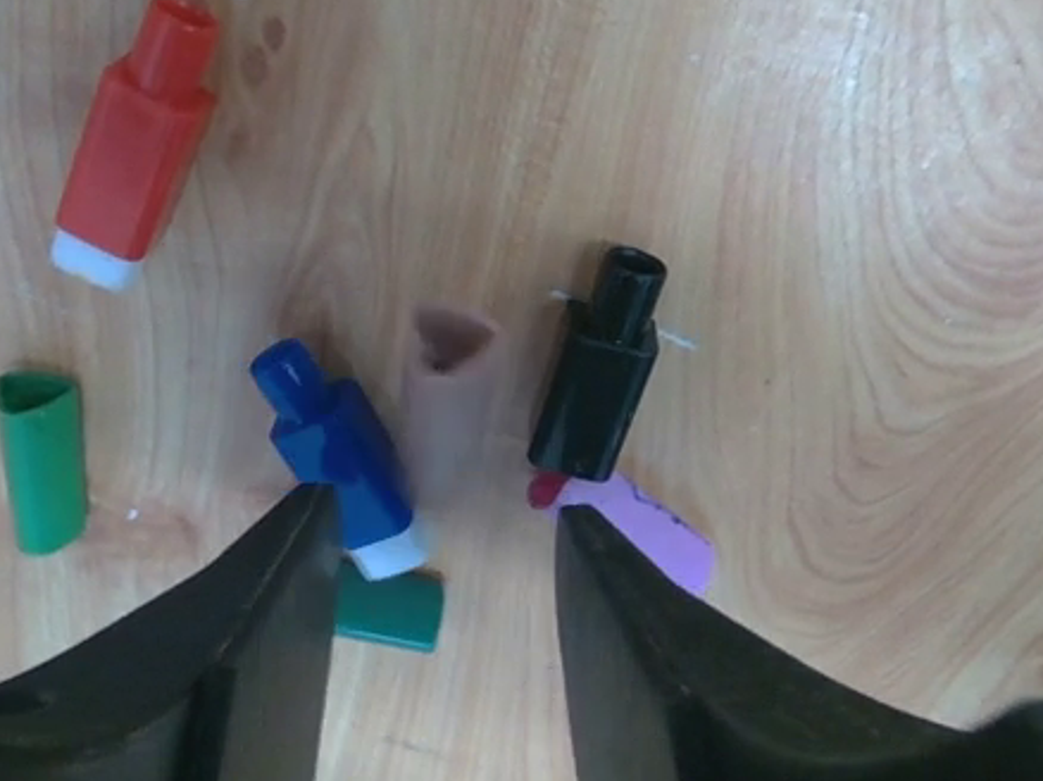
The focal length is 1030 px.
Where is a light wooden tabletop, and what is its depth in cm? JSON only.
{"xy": [1039, 139], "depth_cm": 13.0}
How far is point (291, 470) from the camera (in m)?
0.156
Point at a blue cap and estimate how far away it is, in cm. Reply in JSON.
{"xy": [336, 453], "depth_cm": 15.4}
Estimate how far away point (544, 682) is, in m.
0.190
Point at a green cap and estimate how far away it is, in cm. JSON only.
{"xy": [41, 458], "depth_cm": 16.3}
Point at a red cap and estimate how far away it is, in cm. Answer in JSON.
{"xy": [136, 139], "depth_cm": 13.1}
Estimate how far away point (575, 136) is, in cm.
13.6
